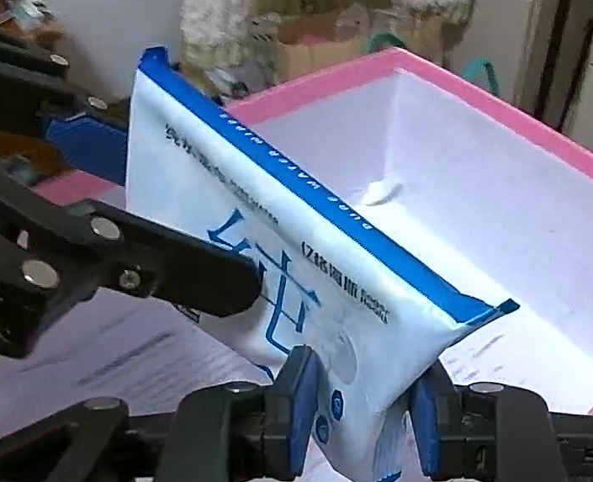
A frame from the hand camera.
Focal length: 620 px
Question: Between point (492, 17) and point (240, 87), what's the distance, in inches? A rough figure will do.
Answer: 21 in

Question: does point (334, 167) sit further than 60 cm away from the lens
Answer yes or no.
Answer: No

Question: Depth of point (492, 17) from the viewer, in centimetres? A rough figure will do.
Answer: 116 cm

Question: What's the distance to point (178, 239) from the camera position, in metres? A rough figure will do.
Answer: 0.14 m

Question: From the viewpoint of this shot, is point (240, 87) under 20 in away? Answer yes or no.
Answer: No

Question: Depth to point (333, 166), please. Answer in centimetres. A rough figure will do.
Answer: 35 cm

